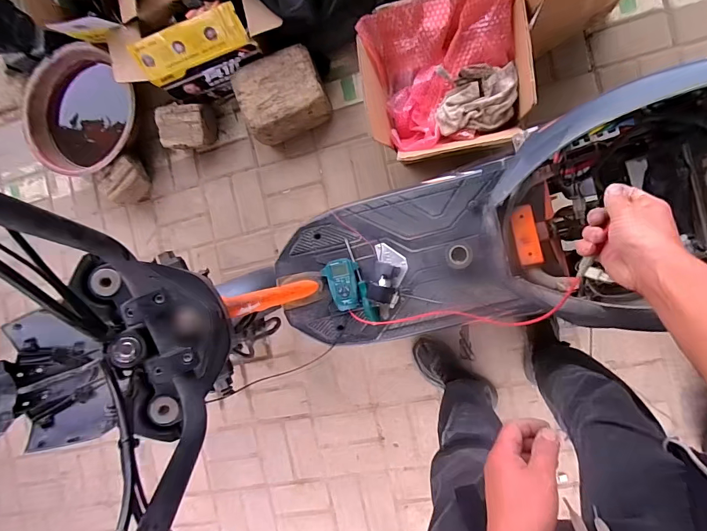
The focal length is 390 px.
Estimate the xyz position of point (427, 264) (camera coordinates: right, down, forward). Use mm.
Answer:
(150, -2, 803)

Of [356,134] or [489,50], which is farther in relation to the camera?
[356,134]

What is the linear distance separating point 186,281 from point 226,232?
753 millimetres

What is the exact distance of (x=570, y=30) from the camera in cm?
98.5

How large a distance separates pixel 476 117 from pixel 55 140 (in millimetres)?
1201

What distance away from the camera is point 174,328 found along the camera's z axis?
41.5 centimetres

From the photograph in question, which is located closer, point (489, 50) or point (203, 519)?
point (489, 50)

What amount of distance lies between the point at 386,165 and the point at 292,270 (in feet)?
1.60

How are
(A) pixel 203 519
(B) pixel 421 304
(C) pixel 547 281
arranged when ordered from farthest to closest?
1. (A) pixel 203 519
2. (B) pixel 421 304
3. (C) pixel 547 281

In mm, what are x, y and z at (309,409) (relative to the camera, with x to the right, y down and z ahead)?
(-133, 430, 1181)

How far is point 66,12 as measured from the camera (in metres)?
0.98

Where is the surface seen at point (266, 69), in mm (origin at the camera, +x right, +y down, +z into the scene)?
(-233, -522, 1053)

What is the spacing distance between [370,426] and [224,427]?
44.1cm

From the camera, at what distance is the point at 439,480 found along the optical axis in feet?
2.10

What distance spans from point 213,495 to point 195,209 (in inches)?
33.88

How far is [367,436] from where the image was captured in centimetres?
114.1

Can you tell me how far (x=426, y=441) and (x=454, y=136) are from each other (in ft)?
2.70

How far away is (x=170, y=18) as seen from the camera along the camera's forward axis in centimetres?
103.3

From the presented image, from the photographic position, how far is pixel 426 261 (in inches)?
31.56

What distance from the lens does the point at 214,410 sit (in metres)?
1.18

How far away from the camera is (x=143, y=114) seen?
1134 mm

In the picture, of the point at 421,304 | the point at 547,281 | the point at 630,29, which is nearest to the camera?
the point at 547,281

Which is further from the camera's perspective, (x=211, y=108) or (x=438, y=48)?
(x=211, y=108)
